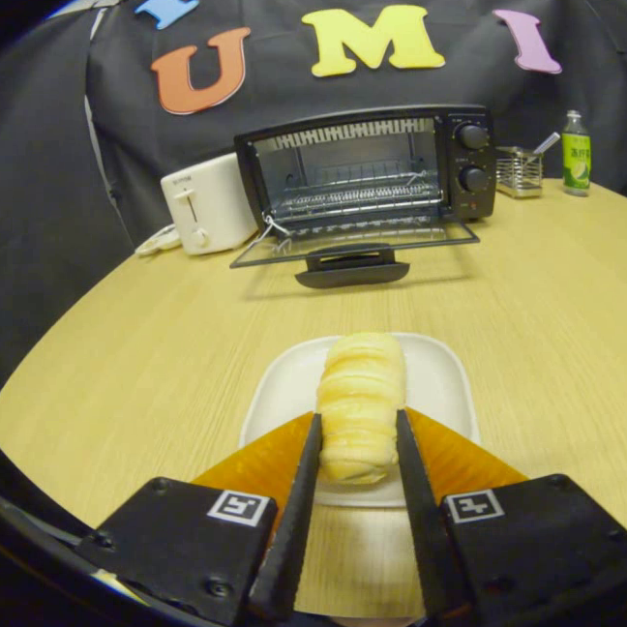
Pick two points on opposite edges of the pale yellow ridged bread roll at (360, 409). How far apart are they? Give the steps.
Physical span ~ 4.0 cm
Opposite edges: (315, 409), (399, 409)
Apparent span = 399 - 315 = 84 px
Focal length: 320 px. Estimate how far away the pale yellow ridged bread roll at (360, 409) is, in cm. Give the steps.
Depth = focal length * physical span / apparent span = 320 * 4.0 / 84 = 15.2 cm
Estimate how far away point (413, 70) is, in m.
0.57
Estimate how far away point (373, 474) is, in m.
0.12
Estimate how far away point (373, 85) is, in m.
0.60
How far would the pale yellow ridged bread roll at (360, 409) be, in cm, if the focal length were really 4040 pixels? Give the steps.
Depth = focal length * physical span / apparent span = 4040 * 4.0 / 84 = 192.4 cm
